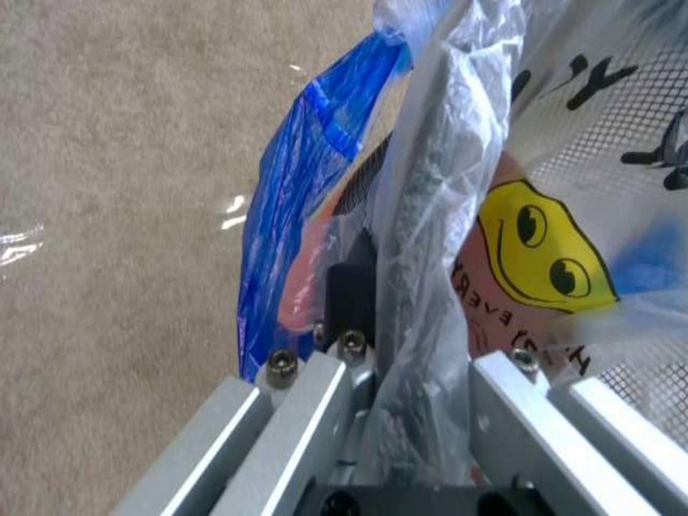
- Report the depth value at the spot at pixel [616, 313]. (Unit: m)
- 0.182 meters
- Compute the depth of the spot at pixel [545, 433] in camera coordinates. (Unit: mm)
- 67 millimeters
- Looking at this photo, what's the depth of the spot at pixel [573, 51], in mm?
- 165 millimeters
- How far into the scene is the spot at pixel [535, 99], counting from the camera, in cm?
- 18.1 centimeters
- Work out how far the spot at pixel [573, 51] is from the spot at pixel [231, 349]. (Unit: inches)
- 15.5 inches
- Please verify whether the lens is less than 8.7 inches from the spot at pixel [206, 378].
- No
